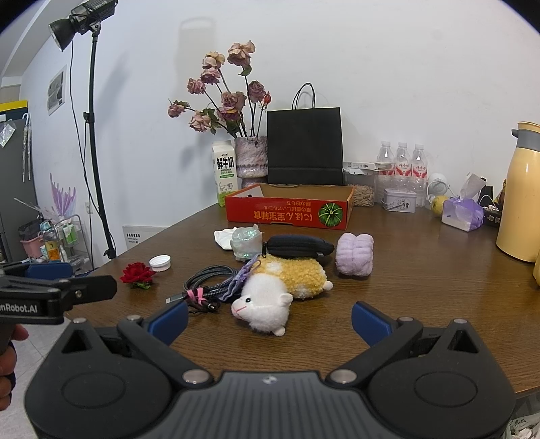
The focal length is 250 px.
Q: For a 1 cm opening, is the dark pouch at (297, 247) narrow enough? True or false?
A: False.
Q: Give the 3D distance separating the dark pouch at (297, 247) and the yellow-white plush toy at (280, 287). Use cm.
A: 6.6 cm.
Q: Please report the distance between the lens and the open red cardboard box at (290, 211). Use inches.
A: 23.9 in.
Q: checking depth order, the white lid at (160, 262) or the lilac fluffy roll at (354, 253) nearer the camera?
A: The lilac fluffy roll.
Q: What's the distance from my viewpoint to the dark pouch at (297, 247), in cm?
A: 32.3 cm.
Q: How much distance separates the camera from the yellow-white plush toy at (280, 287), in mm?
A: 282 mm.
